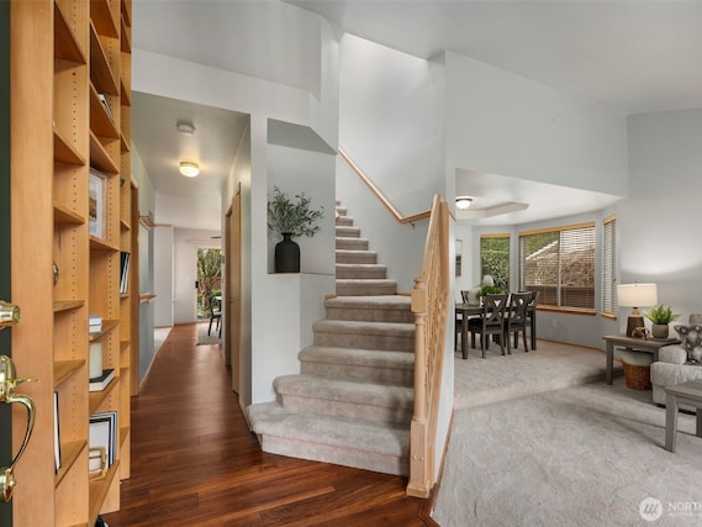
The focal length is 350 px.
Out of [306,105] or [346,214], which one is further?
[346,214]

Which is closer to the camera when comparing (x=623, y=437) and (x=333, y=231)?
(x=623, y=437)

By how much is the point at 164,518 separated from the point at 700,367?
4.52m

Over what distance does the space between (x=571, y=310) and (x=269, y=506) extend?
608 cm

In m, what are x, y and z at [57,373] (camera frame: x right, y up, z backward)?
(-0.95, -0.35, -1.16)

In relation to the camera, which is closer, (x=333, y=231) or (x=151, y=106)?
(x=151, y=106)

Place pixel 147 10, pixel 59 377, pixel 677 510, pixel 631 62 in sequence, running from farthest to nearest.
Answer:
1. pixel 631 62
2. pixel 147 10
3. pixel 677 510
4. pixel 59 377

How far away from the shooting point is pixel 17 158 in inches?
36.6

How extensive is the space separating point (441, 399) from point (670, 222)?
4317 mm

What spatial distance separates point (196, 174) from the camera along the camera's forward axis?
4367 mm

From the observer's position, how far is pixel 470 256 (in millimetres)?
7757

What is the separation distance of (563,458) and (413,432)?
135cm

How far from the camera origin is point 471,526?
6.19ft

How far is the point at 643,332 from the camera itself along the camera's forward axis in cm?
410

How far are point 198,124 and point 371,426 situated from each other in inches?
110

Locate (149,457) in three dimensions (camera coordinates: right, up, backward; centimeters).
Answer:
(-137, -132, -245)

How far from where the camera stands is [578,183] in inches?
171

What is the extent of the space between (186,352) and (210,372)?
1552 millimetres

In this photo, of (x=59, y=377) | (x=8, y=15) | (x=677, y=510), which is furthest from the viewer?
(x=677, y=510)

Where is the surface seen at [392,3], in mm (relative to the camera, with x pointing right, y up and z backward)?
(354, 2174, -2954)

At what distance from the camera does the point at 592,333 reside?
572cm

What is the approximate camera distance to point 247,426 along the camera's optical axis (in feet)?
9.61

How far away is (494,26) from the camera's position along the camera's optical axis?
10.2 feet
